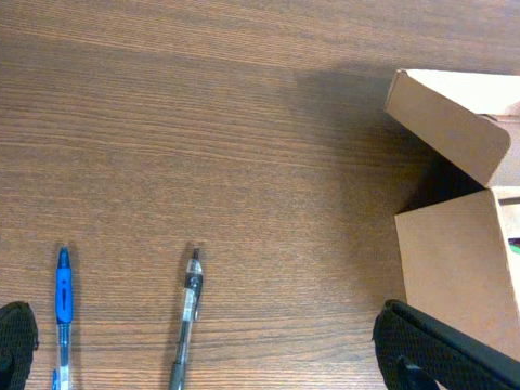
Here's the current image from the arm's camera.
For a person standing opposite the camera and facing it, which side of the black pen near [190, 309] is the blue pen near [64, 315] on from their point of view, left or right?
right
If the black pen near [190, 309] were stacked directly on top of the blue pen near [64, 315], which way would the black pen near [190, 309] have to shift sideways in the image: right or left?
left
